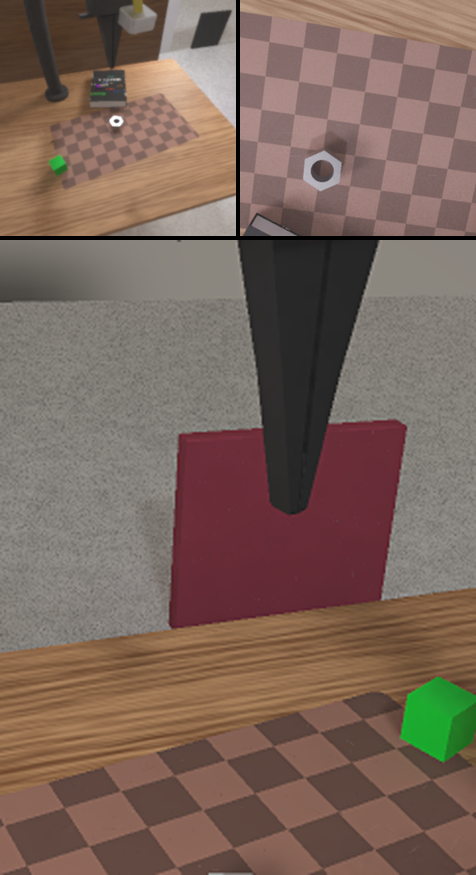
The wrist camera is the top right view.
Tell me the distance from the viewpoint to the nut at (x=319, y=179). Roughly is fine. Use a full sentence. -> The z-distance from the camera to the nut at (x=319, y=179) is 14 inches.
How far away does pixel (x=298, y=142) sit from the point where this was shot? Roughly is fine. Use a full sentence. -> The depth of pixel (x=298, y=142) is 14 inches.
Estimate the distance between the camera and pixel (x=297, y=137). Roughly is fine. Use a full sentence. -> Measured from the camera, pixel (x=297, y=137) is 14 inches away.
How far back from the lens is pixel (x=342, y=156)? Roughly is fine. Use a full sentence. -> The picture puts pixel (x=342, y=156) at a depth of 14 inches.
